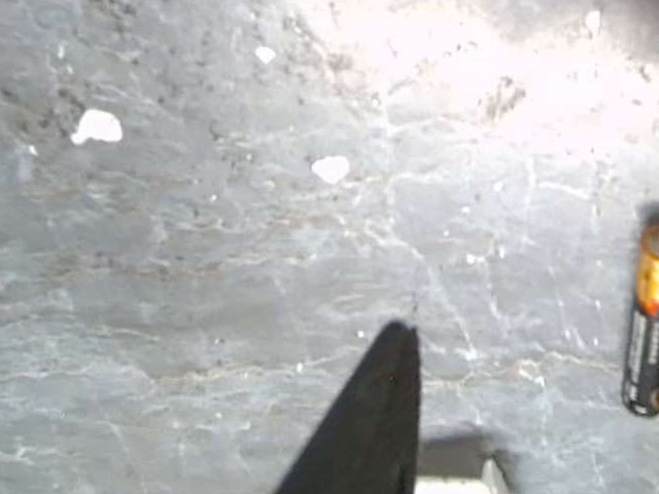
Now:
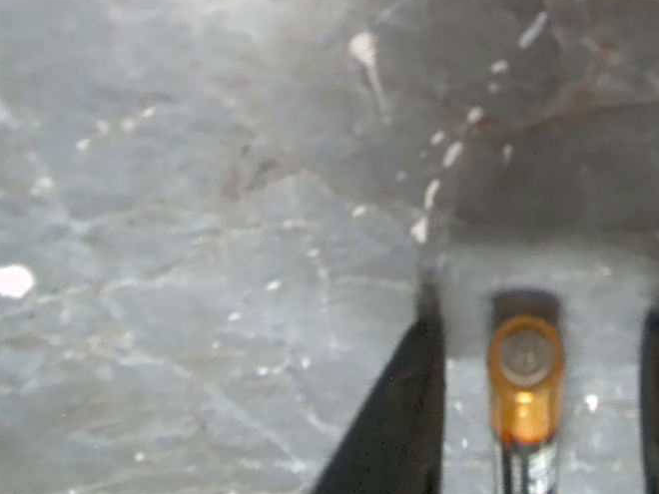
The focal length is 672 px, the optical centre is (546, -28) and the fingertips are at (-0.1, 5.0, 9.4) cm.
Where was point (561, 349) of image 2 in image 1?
out of view
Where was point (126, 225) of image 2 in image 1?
[421, 131]
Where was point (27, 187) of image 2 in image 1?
[371, 99]
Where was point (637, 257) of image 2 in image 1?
out of view
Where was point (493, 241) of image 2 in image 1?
[645, 162]
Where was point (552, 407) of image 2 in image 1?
out of view
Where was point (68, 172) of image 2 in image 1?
[399, 90]
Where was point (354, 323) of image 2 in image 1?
[543, 222]
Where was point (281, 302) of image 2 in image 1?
[499, 200]
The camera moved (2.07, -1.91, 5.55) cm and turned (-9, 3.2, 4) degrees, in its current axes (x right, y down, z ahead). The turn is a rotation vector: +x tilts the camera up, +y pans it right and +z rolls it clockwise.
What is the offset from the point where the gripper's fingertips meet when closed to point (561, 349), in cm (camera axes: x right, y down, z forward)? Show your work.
Match in image 1: out of view, so can't triangulate
Estimated depth ≈ 9.2 cm
Right of the camera ≈ 0.2 cm
Down from the camera ≈ 4.9 cm
From the fingertips = (right, down, depth) − fingertips = (0.2, 4.9, 9.2) − (-0.1, 5.0, 9.4) = (0.3, -0.1, -0.2) cm
Would the fingertips close on that exact spot? yes
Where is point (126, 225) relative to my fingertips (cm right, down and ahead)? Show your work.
Match in image 1: (421, 131)
Lens distortion: small
Corrected for the turn = (421, 131) rotated by (9, -3.2, -4) degrees = (393, 33)
Disparity in x = 393 − 126 = 267 px
Pixels from centre = 393 − 546 = -153 px
Depth = (focal length × move right − pixels from centre × move ahead) / disparity = (672 × 2.07 − (-153) × 5.55) / 267 = (1391.04 − (-849.15)) / 267 = 2240.19 / 267 = 8.4 cm
Right of the camera ≈ -5.2 cm
Down from the camera ≈ 3.0 cm
From the fingertips = (right, down, depth) − fingertips = (-5.2, 3.0, 8.4) − (-0.1, 5.0, 9.4) = (-5.1, -2.0, -1.0) cm
Would the fingertips close on that exact spot? no
